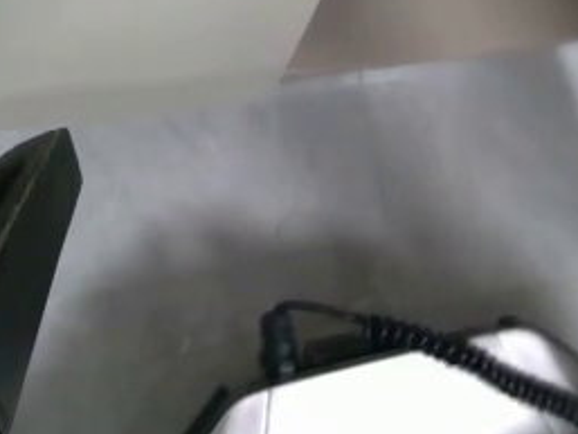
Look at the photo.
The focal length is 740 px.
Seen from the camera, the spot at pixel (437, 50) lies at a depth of 731 millimetres.
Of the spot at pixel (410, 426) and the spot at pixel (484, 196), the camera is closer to the spot at pixel (410, 426).
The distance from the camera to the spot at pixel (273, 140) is 795 millimetres.
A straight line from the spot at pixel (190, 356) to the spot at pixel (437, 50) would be 395 millimetres long.
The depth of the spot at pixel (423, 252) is 806 millimetres.
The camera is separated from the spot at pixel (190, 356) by 744 millimetres.
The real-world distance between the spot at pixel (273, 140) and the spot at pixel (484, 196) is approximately 250 millimetres.
